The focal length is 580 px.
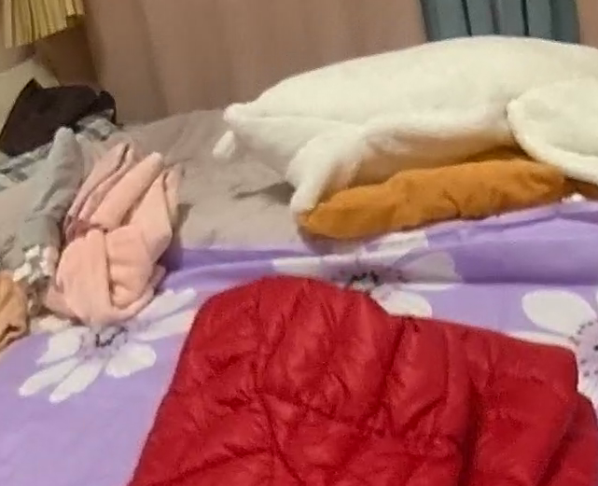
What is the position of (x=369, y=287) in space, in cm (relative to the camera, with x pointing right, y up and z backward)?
(7.9, -5.0, -64.0)

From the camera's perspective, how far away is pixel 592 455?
271mm

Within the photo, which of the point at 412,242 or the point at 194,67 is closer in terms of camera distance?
the point at 412,242

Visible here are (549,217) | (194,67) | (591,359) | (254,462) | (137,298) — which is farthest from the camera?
(194,67)

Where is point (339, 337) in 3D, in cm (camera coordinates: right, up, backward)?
(2.0, -4.6, -28.2)

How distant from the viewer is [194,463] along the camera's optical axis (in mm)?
265

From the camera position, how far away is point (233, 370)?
29.7cm

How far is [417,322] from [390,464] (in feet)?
0.245

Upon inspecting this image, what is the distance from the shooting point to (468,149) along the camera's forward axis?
2.055 feet

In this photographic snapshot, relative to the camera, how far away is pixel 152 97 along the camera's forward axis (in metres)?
1.669

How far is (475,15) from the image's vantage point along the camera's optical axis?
1212 mm

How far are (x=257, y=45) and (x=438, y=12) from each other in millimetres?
479

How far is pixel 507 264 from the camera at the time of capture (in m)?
0.571

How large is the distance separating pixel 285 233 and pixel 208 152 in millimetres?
609

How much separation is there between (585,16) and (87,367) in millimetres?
1164

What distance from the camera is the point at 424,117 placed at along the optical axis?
2.063ft

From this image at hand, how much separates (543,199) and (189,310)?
1.435 ft

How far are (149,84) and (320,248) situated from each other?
1.184m

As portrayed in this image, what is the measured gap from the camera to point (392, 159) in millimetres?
648

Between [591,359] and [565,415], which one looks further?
[591,359]

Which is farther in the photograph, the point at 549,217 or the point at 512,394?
the point at 549,217

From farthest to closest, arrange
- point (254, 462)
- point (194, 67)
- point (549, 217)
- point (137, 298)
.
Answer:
point (194, 67) > point (137, 298) > point (549, 217) > point (254, 462)

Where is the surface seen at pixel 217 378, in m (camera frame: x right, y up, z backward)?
(-0.044, -0.071, -0.303)
